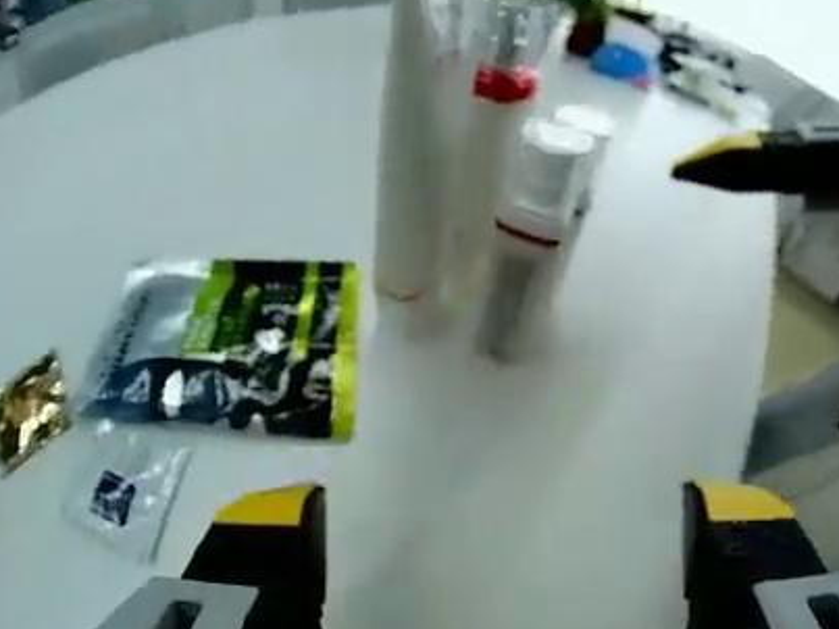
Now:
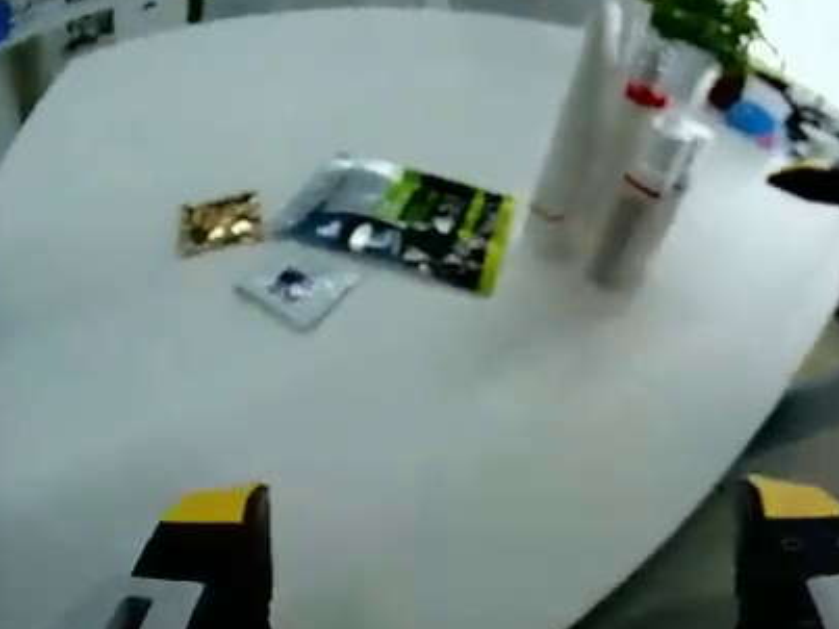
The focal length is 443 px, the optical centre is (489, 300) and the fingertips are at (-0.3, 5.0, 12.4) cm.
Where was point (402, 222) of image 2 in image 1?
[217, 353]
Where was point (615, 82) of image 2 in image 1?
[454, 77]
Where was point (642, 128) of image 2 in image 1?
[506, 140]
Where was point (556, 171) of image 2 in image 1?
[398, 233]
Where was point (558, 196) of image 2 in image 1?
[409, 267]
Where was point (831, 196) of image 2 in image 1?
[767, 182]
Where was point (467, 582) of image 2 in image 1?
out of view
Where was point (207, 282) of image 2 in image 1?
[31, 509]
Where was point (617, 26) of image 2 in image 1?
out of view
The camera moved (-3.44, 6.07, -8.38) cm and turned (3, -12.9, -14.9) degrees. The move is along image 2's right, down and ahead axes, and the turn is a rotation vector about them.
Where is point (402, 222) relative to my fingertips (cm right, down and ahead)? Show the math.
Same point in image 1: (217, 353)
Lens distortion: large, but it has little effect on this depth
Corrected for the turn = (217, 353) rotated by (-3, 12.9, 14.9) degrees = (331, 317)
Parallax in y = 317 - 222 = 95 px
Pixels from centre = 317 - 300 = 17 px
Depth = (focal length * move down - pixels from centre * move ahead) / parallax = (443 * 6.07 - 17 * (-8.38)) / 95 = (2689.01 - (-142.46)) / 95 = 2831.47 / 95 = 29.8 cm
Right of the camera ≈ -6.0 cm
Down from the camera ≈ -5.4 cm
Offset = (right, down, depth) - fingertips = (-6.0, -5.4, 29.8) - (-0.3, 5.0, 12.4) = (-5.7, -10.4, 17.4) cm
Would the fingertips close on that exact spot? no
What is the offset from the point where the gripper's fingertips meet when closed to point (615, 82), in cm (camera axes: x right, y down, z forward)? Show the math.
Same point in image 1: (454, 77)
Lens distortion: too large to triangulate
Depth ≈ 23.4 cm
Right of the camera ≈ 7.5 cm
Down from the camera ≈ -13.0 cm
Offset = (right, down, depth) - fingertips = (7.5, -13.0, 23.4) - (-0.3, 5.0, 12.4) = (7.8, -18.0, 11.0) cm
Would the fingertips close on that exact spot? no
